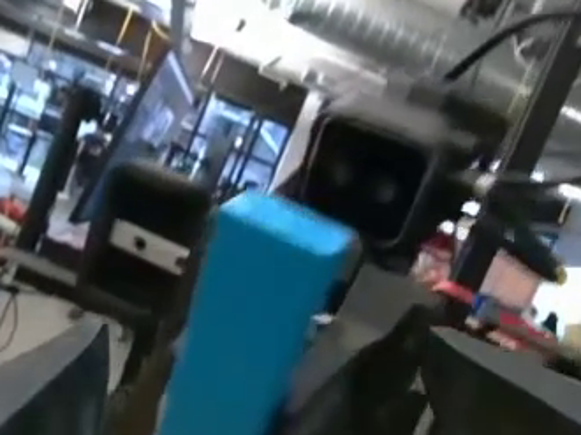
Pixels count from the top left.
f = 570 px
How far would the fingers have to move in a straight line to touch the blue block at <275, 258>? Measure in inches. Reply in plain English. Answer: The Euclidean distance from the gripper fingertips to the blue block at <275, 258> is 0.8 in.
